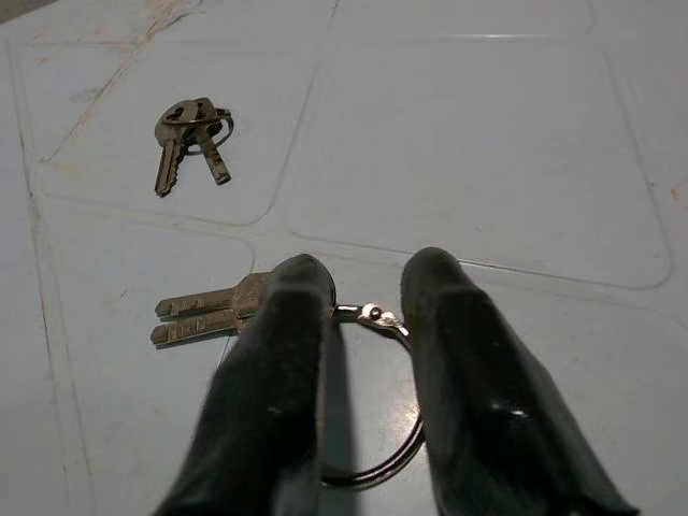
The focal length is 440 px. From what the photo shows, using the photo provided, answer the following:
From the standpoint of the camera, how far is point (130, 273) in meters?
0.134

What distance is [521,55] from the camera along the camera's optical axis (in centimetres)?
16.7

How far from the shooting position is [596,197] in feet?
0.399

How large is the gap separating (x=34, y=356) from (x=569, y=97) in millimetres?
185

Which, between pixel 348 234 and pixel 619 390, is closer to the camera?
pixel 619 390

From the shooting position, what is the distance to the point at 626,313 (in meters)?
0.101

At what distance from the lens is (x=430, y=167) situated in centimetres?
13.9

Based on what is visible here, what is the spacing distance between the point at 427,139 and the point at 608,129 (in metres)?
0.056

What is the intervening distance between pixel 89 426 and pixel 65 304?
4.3cm

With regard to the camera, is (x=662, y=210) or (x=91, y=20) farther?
(x=91, y=20)

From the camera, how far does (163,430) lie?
103mm

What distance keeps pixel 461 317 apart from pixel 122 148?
0.155m

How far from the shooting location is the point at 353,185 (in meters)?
0.140

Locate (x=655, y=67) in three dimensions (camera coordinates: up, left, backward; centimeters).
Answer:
(6.6, -10.7, -15.0)

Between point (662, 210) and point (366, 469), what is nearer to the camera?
point (366, 469)

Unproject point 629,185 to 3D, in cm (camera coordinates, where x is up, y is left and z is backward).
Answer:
(2.0, -8.0, -12.2)

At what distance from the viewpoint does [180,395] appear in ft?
0.352

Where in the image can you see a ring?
(187,134)
